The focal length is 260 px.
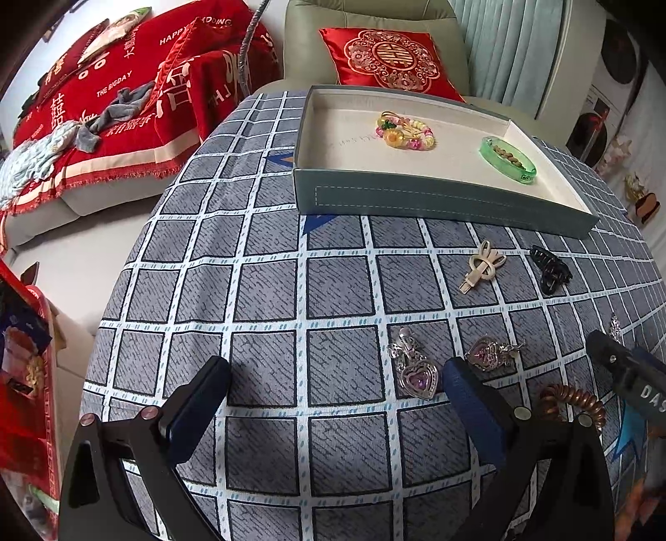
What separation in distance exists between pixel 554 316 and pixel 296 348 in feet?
0.553

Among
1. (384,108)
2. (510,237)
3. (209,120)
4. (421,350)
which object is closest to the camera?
(421,350)

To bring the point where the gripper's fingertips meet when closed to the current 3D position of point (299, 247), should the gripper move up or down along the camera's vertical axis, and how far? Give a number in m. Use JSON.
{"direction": "up", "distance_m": 0.057}

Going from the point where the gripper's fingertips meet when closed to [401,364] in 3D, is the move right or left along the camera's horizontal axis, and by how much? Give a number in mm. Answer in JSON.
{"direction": "right", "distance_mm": 30}

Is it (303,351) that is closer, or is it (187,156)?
(303,351)

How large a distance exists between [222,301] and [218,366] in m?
0.043

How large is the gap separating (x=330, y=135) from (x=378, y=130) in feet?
0.161

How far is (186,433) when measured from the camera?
0.064 metres

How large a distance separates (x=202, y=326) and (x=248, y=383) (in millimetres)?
41

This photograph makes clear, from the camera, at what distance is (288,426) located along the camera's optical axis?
0.324 feet

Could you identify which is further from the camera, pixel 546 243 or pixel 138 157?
pixel 138 157

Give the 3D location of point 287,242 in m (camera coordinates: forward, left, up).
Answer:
(0.152, 0.029, 0.025)

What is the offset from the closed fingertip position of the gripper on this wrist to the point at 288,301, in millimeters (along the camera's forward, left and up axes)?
(1, 24, 26)

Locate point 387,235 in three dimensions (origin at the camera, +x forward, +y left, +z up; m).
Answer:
(0.156, -0.032, 0.030)

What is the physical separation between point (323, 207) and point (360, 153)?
0.084 meters

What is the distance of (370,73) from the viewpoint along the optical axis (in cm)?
55.5

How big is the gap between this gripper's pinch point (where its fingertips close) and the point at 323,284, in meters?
0.036

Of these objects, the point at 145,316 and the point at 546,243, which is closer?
the point at 145,316

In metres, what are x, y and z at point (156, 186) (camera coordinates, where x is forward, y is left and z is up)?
(0.754, 0.688, 0.375)

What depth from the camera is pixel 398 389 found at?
0.354 feet

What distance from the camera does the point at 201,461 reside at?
0.086 metres

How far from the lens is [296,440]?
0.095m

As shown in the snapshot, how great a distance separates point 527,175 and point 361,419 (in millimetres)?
277

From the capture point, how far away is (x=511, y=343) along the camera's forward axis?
119 millimetres

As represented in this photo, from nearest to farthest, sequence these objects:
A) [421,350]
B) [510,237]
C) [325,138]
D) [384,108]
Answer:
1. [421,350]
2. [510,237]
3. [325,138]
4. [384,108]

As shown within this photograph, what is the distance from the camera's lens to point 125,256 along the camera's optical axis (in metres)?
0.826

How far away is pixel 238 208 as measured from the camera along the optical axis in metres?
0.169
